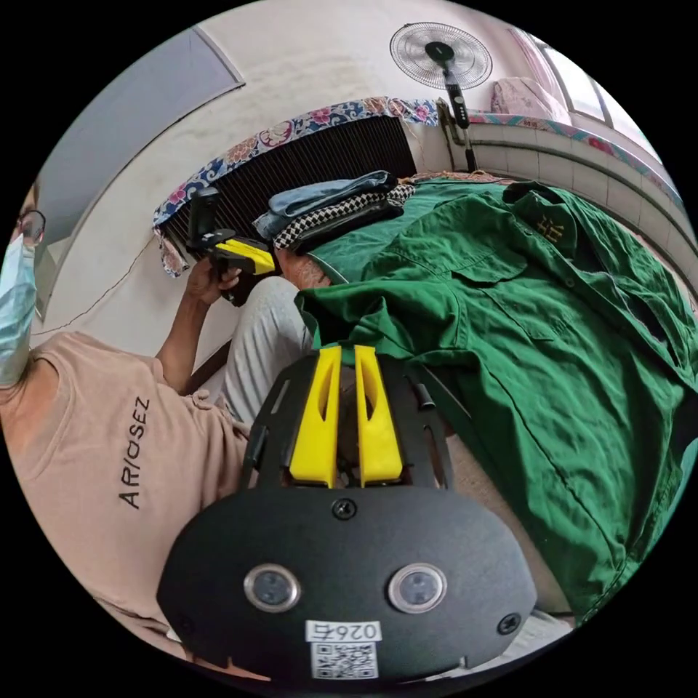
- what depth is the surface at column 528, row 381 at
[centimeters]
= 21.2
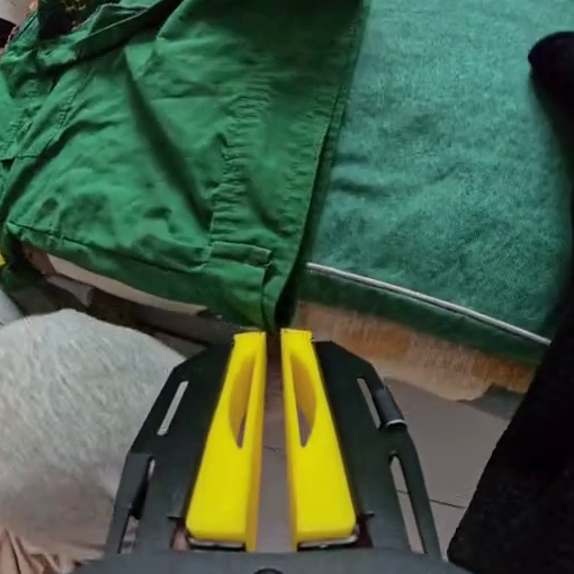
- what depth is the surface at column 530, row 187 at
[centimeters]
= 15.0
